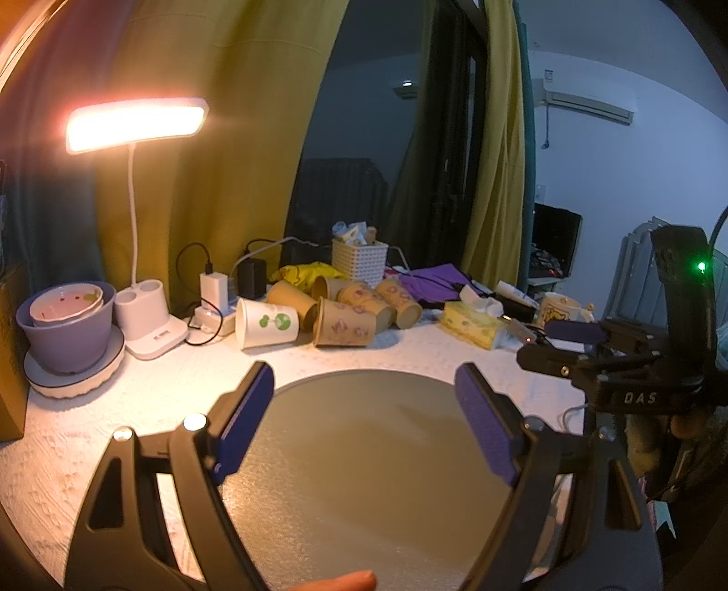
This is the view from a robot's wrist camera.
Operator: Is a round grey mat visible? Write 1 for yes and 0 for no.
Robot: 1
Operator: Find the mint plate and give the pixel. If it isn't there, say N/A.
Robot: N/A
